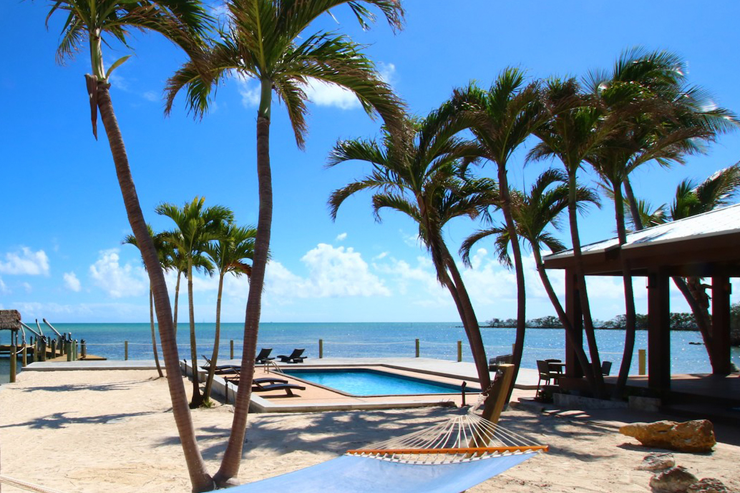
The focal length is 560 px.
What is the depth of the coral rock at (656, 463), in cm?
547.3
